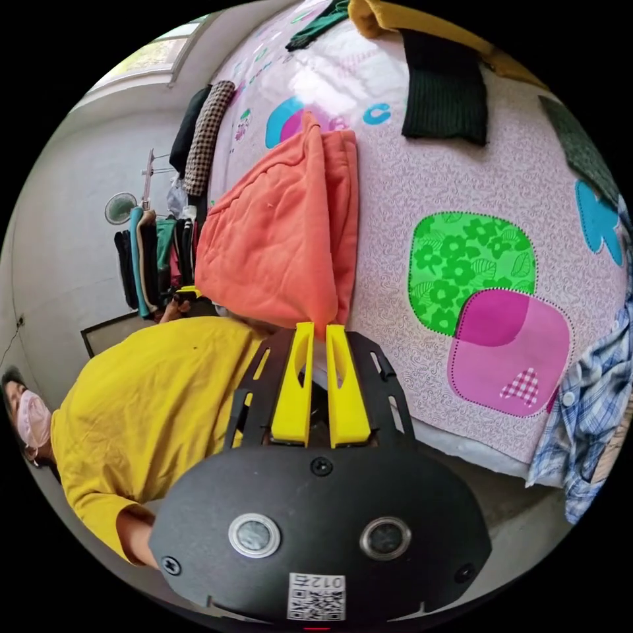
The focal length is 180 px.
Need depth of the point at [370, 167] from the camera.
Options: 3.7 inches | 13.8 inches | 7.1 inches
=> 7.1 inches
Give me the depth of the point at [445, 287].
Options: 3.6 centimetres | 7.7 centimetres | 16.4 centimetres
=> 16.4 centimetres
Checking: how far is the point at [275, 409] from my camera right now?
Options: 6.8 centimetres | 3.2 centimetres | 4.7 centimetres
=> 6.8 centimetres
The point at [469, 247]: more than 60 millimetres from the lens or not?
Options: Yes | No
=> Yes
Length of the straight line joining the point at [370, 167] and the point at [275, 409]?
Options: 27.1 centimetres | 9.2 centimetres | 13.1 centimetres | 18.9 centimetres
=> 27.1 centimetres
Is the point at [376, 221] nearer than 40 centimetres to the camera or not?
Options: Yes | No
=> Yes
